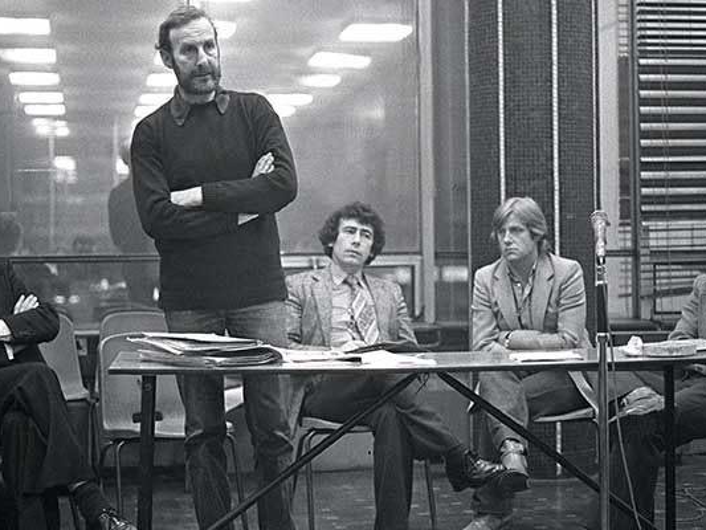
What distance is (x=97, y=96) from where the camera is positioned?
5.55 metres

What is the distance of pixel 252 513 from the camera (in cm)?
492

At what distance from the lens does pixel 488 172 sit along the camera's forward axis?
17.8 feet

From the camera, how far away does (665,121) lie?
18.5ft

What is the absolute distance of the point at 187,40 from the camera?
414cm

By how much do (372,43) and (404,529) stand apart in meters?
2.55

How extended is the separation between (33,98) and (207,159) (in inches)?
66.1

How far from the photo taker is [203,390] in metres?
3.99

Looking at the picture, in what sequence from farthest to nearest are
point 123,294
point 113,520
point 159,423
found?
point 123,294 > point 159,423 > point 113,520

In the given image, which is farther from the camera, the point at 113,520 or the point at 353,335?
the point at 353,335

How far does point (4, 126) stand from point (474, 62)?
203 cm

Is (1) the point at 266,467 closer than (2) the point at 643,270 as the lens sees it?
Yes

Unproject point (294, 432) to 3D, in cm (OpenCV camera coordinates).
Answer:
(-20, 57, 440)

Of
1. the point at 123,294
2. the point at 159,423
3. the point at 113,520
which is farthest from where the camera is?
the point at 123,294

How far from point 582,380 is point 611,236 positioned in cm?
136

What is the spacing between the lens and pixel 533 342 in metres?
4.54

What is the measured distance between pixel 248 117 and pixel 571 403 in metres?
1.48

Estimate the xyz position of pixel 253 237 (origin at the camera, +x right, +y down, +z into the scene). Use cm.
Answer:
(-32, -9, 412)

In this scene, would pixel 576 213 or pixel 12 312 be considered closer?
pixel 12 312

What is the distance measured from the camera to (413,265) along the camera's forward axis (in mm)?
5900

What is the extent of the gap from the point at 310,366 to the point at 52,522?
1.09 m

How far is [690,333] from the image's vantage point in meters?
4.71

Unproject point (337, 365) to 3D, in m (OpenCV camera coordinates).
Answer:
(-0.04, 0.28, 3.54)
